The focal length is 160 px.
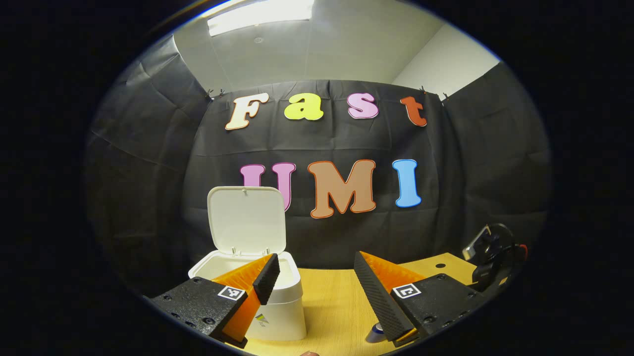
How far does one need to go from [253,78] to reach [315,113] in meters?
1.76

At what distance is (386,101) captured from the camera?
2.615 ft

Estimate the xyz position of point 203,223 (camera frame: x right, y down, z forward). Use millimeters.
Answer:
(-672, 295, 719)

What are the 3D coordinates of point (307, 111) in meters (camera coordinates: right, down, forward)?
(-0.055, -0.449, 0.841)

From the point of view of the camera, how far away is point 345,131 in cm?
81.3

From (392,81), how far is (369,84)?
1.37m

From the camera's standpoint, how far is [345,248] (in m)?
0.73

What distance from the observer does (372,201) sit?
75.8 cm

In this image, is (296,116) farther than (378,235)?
Yes

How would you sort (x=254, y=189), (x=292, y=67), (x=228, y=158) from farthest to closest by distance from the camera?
(x=292, y=67)
(x=228, y=158)
(x=254, y=189)

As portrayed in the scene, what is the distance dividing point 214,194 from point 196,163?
0.70m

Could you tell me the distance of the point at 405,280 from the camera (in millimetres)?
74

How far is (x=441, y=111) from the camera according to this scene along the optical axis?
709mm

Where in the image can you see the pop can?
(375, 335)

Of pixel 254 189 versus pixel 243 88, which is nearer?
pixel 254 189

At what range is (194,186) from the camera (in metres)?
0.74

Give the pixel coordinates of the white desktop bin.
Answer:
[277,316]

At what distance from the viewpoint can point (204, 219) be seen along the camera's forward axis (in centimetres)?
72.6

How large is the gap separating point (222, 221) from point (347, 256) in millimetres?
656
